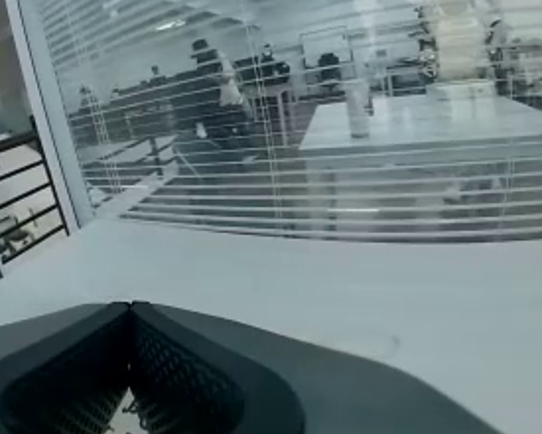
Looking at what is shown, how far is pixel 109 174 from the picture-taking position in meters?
0.622

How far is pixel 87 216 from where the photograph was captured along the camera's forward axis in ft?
2.271

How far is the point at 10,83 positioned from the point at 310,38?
192.1 cm

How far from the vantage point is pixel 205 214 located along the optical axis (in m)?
0.592

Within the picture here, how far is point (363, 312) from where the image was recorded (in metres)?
0.390

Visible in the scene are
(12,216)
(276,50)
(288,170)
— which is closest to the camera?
(276,50)

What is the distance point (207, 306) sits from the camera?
1.360 ft

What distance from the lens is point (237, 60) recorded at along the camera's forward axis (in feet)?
1.501

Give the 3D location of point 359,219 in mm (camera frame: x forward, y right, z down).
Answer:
(520, 143, 6)

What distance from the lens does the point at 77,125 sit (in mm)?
581

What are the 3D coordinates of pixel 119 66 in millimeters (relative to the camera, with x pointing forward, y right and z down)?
(496, -287, -306)

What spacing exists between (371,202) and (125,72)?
0.511 m

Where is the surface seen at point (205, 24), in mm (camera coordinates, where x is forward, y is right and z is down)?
(437, -87, -321)

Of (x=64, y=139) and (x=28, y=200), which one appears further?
(x=28, y=200)

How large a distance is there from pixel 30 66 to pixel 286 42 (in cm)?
61.7

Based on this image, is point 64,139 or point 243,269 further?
point 64,139

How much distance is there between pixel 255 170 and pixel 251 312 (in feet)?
0.797

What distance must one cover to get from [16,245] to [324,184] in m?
1.794

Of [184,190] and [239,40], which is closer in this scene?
[239,40]

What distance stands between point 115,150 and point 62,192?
23.6 cm

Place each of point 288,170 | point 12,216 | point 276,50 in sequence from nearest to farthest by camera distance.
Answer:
point 276,50 < point 288,170 < point 12,216

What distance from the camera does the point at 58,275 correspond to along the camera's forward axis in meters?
0.471

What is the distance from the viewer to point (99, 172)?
627 millimetres
